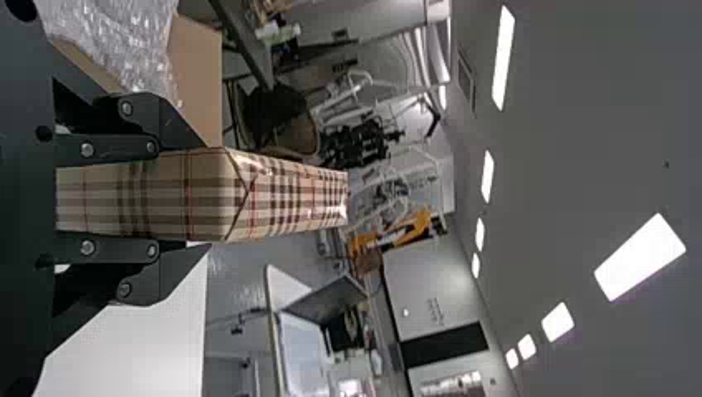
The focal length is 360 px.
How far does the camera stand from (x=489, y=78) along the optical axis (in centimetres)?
468.2

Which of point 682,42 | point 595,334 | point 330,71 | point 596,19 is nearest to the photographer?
point 682,42

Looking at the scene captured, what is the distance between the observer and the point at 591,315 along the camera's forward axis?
3723 mm

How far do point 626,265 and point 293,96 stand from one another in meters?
2.783

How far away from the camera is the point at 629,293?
291.5cm

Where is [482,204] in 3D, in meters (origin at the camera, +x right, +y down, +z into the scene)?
(2.461, 0.146, 7.022)

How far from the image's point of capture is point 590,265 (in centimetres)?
344.6

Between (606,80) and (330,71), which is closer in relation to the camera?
(606,80)

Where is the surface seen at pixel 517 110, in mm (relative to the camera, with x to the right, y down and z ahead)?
(1838, -996, 4095)

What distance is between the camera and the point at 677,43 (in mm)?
1851

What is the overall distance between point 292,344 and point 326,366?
33.3cm

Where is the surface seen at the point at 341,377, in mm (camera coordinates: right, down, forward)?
(-57, 707, 1394)

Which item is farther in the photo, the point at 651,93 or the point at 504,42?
the point at 504,42

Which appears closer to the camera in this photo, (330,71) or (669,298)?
(669,298)

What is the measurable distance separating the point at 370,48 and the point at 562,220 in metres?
3.185

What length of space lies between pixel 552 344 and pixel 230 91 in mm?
5573

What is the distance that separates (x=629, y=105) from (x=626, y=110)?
0.141 feet

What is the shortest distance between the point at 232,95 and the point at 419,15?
3.392 meters

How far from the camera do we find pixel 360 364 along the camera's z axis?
1404 mm

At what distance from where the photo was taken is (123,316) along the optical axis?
405mm

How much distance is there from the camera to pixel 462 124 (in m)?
6.733

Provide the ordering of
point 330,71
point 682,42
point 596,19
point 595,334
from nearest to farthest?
1. point 682,42
2. point 596,19
3. point 595,334
4. point 330,71

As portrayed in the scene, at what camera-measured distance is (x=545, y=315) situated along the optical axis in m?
5.245
